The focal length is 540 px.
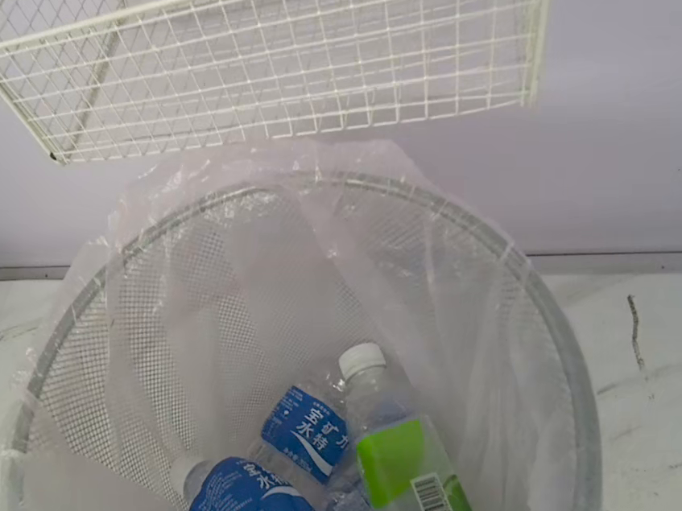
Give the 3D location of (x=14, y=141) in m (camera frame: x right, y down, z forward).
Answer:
(-0.354, -0.118, 0.542)

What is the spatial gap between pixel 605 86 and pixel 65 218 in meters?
0.565

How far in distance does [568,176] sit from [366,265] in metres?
0.283

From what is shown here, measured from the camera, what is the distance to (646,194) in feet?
1.801

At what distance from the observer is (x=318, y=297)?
36.3cm

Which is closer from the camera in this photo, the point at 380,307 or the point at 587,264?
the point at 380,307

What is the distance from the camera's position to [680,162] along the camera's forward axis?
52.0cm

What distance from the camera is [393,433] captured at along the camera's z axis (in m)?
0.357

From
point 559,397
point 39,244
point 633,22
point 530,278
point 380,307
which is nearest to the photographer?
point 559,397

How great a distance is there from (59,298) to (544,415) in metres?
0.249

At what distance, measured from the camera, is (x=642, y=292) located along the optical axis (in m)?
0.561

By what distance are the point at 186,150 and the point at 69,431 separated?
0.162 metres

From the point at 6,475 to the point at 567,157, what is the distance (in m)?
0.485

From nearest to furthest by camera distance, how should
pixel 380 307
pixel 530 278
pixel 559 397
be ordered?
pixel 559 397
pixel 530 278
pixel 380 307

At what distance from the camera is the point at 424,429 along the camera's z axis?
36.1cm

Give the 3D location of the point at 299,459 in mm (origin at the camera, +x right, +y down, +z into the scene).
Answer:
(-33, 142, 392)

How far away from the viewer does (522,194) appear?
0.559 m

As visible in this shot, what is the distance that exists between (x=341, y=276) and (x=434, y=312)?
0.060m

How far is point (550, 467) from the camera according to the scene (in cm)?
22.7

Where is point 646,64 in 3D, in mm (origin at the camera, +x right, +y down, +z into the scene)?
(206, -122, 455)

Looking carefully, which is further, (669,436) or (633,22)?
(669,436)

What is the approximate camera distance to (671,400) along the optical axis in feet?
1.647

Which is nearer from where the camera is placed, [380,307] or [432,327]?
[432,327]
